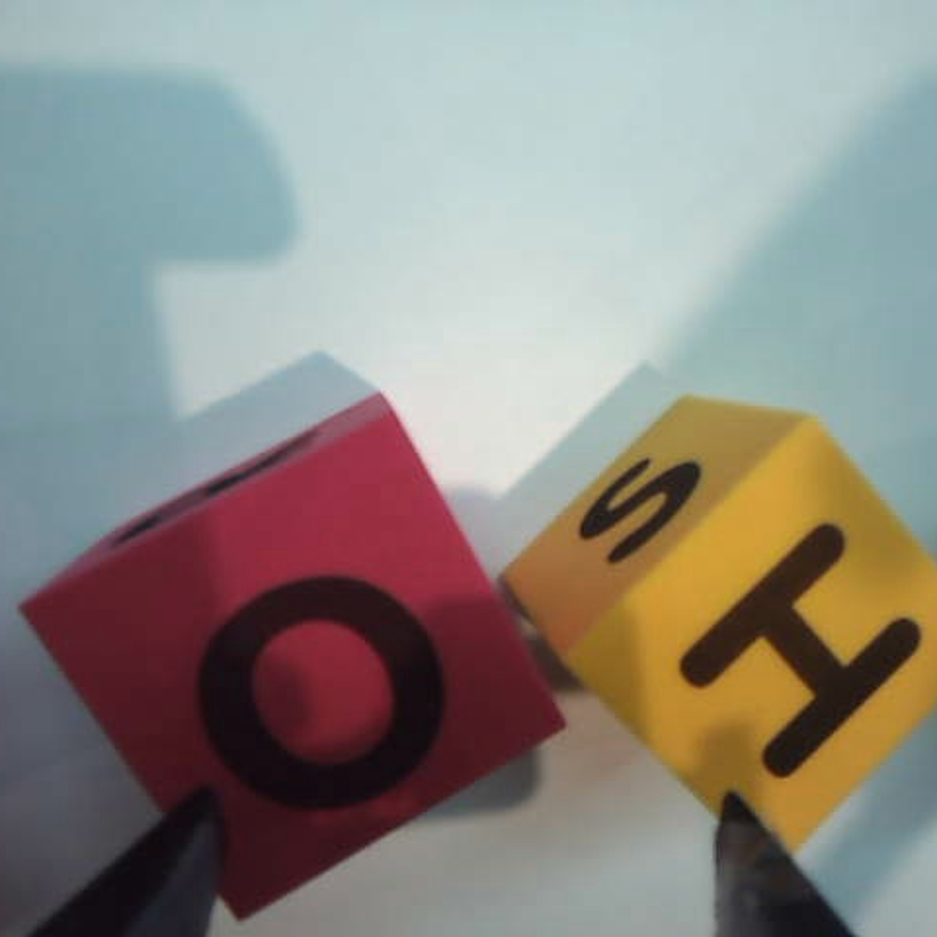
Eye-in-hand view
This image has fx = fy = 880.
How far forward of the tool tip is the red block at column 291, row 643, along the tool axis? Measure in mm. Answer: 24
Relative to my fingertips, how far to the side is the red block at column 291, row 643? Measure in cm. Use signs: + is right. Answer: -2.5
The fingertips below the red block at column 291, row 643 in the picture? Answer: yes
